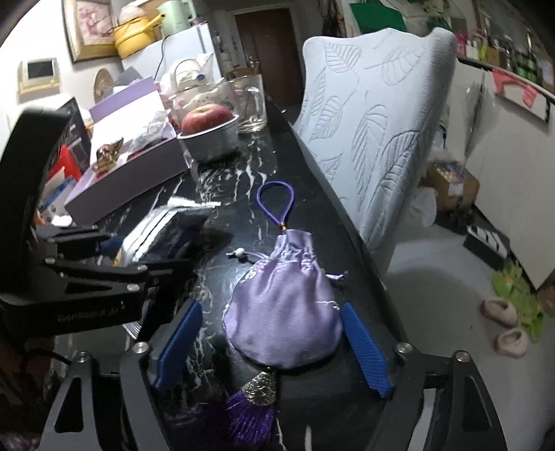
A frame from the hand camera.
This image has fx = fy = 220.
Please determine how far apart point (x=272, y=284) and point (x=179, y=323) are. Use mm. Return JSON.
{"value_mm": 49}
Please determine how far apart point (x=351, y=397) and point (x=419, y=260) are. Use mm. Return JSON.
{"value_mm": 1114}
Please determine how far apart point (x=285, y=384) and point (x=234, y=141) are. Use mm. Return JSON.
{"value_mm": 307}
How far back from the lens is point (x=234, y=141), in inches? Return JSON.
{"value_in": 12.2}
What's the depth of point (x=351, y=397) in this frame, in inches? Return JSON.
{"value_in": 3.3}
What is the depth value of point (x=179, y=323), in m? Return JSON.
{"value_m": 0.083}
